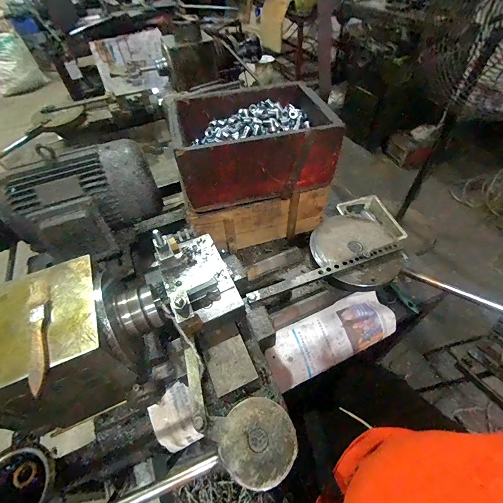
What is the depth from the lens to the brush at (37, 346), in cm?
33.4
